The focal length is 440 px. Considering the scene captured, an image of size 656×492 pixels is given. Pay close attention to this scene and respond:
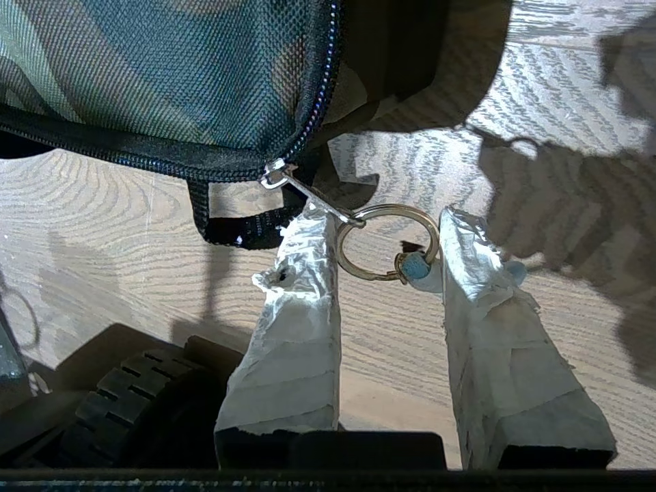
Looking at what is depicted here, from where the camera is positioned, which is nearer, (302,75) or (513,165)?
(302,75)

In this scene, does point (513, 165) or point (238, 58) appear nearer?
point (238, 58)

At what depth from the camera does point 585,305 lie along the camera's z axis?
268 millimetres

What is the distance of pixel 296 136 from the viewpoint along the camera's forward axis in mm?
139

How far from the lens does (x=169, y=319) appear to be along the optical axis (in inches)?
17.70

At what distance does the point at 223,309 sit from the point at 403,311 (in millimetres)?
174

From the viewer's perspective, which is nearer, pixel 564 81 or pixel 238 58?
pixel 238 58

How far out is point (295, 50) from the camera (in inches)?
4.93

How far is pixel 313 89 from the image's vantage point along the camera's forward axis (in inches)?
5.10

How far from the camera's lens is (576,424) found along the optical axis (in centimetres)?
7.0

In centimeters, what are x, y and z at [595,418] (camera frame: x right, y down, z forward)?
(4.5, 2.9, 7.1)

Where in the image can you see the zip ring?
[389,242]

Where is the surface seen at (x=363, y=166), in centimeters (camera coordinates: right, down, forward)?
(2.4, -5.4, 29.9)

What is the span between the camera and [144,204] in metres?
0.40

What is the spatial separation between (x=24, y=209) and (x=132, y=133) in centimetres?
41.2

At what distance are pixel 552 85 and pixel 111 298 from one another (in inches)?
17.85

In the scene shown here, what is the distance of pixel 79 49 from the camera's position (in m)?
0.14

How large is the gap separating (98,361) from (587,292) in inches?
20.95
